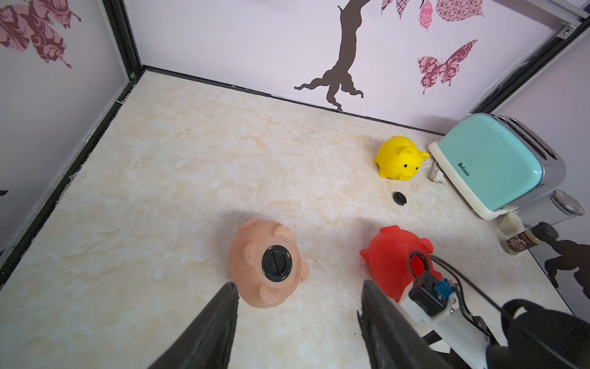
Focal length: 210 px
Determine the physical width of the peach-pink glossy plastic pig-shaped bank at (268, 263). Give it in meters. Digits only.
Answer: 0.098
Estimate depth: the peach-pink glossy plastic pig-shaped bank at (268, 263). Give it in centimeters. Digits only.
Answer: 28.0
